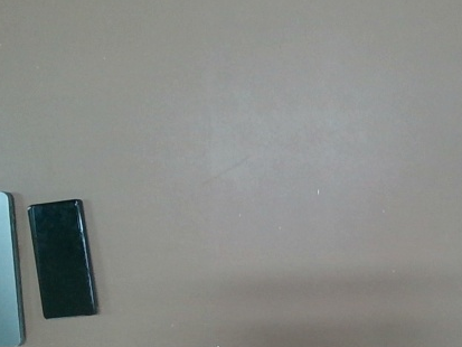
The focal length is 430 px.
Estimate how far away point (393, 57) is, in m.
0.555
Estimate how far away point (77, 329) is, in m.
0.594
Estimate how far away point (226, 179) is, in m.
0.572
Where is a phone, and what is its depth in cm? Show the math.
Location: (60, 244)
Edge pixels: (54, 201), (71, 316)
Size in pixels = sqrt((71 - 54)^2 + (316 - 201)^2) = 116 px
Real size ≈ 15.8 cm
Distance from the camera = focal length * real size / size in pixels = 430 * 15.8 / 116 = 58.6 cm
